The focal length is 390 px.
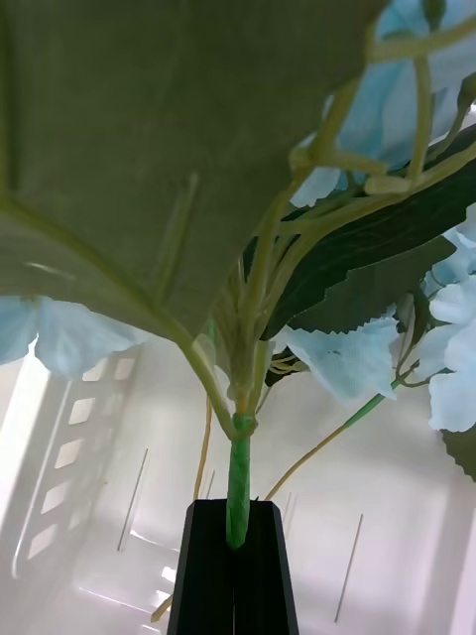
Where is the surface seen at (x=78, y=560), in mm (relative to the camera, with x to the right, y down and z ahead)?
(-112, 173, 274)

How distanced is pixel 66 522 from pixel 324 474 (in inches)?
6.99

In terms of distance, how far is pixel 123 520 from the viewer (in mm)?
280

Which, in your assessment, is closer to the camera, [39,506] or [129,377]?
[39,506]

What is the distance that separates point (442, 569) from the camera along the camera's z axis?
0.261m

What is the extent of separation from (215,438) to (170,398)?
0.145 feet

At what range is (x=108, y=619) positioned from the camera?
0.258 metres

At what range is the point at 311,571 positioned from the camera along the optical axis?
0.878 ft

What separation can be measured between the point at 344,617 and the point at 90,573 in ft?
0.588

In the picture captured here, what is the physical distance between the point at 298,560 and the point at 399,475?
92 mm

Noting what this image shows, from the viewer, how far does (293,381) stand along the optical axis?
285 mm

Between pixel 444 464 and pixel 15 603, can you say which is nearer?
pixel 15 603

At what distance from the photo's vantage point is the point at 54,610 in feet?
0.826

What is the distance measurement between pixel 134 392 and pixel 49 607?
0.480ft

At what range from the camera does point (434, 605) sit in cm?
25.8

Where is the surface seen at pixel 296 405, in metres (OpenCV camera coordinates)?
(0.044, 0.064, 0.283)

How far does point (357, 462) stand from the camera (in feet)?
0.904

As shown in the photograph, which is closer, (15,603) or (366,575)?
(15,603)

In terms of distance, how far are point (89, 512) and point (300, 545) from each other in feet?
0.499

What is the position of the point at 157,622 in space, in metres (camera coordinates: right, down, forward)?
(-0.053, 0.207, 0.260)

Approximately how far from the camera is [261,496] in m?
0.276
